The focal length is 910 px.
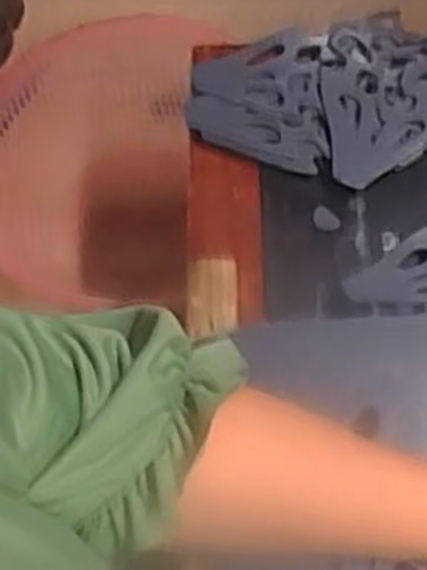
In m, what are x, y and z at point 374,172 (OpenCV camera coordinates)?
(0.109, -0.076, 0.622)

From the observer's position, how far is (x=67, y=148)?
0.965 m

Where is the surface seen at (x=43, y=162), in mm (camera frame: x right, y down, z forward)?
(-176, -125, 957)

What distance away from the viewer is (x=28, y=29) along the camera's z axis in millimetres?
1110

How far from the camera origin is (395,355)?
1.735ft

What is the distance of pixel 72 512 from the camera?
1.174 feet

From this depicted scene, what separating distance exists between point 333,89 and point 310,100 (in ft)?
0.061

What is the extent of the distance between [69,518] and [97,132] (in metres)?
0.669

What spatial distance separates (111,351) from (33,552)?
0.094 m

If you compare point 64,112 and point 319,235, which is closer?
point 319,235

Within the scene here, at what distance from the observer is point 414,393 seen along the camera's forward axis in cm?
51.6

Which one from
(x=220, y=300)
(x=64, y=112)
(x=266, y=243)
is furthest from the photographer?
(x=64, y=112)

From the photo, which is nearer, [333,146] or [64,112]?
[333,146]

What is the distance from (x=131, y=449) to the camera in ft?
1.186

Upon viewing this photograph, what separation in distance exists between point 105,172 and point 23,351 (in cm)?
63.1

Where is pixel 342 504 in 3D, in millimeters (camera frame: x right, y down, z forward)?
(60, 102, 415)

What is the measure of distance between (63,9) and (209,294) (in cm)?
64.7

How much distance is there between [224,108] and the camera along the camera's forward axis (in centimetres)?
65.3

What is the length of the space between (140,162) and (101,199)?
0.057m

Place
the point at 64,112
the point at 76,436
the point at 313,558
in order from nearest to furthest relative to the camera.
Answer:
1. the point at 76,436
2. the point at 313,558
3. the point at 64,112

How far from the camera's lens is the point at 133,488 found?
14.61 inches

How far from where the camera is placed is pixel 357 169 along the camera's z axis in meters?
0.626
